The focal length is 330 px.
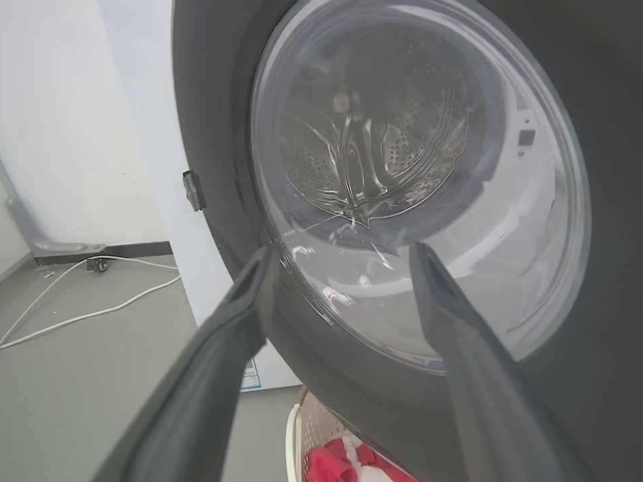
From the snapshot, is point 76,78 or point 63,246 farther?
point 63,246

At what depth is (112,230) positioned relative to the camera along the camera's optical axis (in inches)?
44.38

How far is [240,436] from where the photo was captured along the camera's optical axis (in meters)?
0.60

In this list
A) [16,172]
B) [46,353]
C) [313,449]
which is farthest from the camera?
[16,172]

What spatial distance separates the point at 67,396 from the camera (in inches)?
28.70

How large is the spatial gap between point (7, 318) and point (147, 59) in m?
0.98

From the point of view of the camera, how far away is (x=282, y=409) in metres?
0.64

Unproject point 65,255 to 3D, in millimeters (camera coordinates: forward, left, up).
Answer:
(1132, 822, -46)

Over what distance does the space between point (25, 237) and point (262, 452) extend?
1037 millimetres

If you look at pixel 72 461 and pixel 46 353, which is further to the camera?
pixel 46 353

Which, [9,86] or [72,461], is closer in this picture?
[72,461]

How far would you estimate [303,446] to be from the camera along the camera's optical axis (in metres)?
0.45

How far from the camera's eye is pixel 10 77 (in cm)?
87.1

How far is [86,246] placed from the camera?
1128mm

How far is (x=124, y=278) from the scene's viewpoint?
1089 millimetres

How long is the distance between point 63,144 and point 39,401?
0.67 metres

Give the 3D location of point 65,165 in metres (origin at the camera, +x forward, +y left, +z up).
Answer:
(1.004, 0.736, 0.218)

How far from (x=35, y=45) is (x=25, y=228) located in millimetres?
544

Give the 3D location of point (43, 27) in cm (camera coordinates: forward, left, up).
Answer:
(81.1, 67.1, 51.6)

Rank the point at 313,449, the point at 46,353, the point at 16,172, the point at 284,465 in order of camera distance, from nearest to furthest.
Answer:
the point at 313,449 → the point at 284,465 → the point at 46,353 → the point at 16,172

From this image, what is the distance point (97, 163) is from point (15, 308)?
0.47 metres

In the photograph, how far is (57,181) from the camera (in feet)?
3.37

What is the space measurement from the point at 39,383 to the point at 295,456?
0.68m
